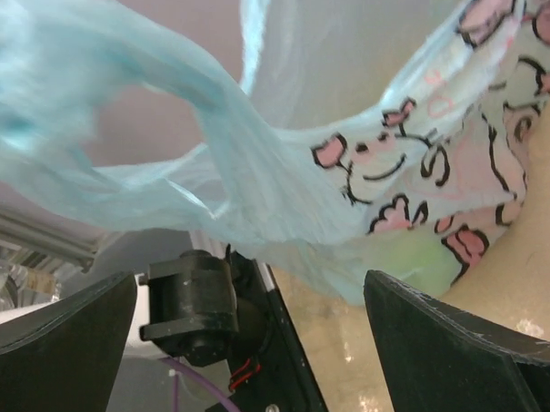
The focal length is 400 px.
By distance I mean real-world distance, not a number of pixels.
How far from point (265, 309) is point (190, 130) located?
0.283 meters

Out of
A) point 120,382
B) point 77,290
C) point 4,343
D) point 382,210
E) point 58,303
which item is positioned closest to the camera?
point 4,343

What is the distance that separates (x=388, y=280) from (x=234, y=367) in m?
0.333

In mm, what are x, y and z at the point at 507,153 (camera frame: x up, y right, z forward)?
(38, 170, 297)

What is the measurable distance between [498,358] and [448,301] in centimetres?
30.5

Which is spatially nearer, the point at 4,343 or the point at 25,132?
the point at 4,343

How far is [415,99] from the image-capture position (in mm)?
196

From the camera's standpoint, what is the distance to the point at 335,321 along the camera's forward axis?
15.48 inches

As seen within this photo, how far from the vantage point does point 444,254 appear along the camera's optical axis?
0.311m

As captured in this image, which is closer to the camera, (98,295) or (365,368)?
(98,295)

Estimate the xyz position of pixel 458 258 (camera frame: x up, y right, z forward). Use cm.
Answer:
(-4.2, 14.5, 31.9)

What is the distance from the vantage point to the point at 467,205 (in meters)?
0.282

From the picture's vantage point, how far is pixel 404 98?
0.640 ft

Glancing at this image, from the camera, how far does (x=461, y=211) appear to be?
283 millimetres

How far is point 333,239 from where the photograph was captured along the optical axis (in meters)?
0.221

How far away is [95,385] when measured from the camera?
106 mm

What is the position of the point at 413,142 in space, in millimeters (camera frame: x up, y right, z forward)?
(33, 71, 210)

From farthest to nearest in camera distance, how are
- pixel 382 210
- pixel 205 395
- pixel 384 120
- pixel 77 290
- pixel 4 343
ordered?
pixel 77 290
pixel 205 395
pixel 382 210
pixel 384 120
pixel 4 343

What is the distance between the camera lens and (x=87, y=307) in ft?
0.332

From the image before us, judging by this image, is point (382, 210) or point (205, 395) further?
point (205, 395)

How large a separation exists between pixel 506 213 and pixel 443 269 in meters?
0.066

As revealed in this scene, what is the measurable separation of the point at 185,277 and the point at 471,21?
0.850 feet

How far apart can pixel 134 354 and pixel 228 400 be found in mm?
113
